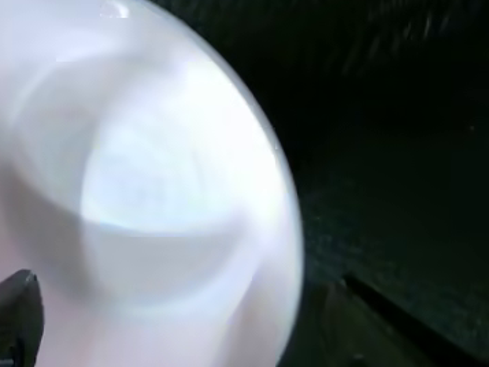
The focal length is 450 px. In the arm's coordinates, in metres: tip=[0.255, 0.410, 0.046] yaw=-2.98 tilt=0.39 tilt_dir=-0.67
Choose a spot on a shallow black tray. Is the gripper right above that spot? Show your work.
Shallow black tray: pixel (393, 3)
Going straight down, the gripper lands at: (214, 239)
Gap right in the image ~ 0.045 m
Gap up in the image ~ 0.066 m
Image right, in the arm's axes = (cos(yaw), sin(yaw)) = (cos(-2.98), sin(-2.98)) = (-0.987, -0.161)
Image up, in the arm's axes = (-sin(yaw), cos(yaw)) = (0.161, -0.987)
Move = gap right * image right + gap up * image up = 0.045 * (-0.987, -0.161) + 0.066 * (0.161, -0.987) = (-0.034, -0.072) m
New position = tip + move = (0.255, 0.410) + (-0.034, -0.072) = (0.221, 0.338) m
Length of the move = sqrt((-0.034)**2 + (-0.072)**2) = 0.080 m
Lined up (within 0.02 m)? 0.080 >= 0.02, so no
